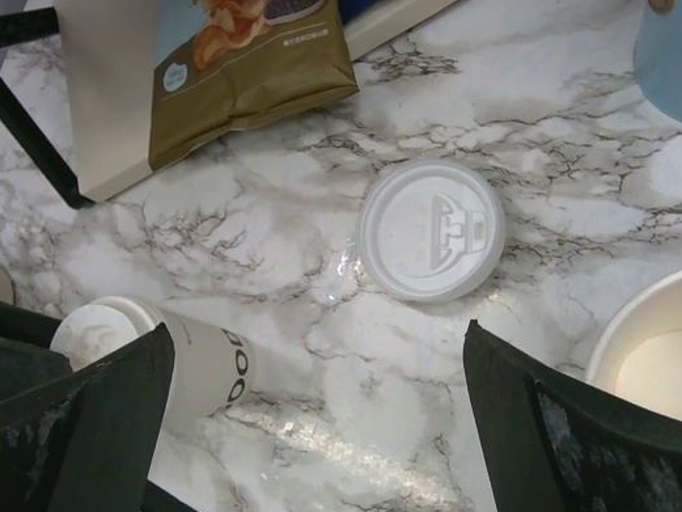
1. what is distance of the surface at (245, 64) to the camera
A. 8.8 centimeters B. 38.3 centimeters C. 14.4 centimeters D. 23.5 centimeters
B
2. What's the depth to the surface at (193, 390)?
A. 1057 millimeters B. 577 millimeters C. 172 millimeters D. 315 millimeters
D
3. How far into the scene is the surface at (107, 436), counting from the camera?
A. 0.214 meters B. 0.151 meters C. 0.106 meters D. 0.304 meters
C
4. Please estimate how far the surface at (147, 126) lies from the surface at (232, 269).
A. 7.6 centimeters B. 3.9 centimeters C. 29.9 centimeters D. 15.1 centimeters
D
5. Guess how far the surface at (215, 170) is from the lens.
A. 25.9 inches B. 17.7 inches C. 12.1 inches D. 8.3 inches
B
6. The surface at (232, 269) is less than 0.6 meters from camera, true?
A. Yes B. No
A
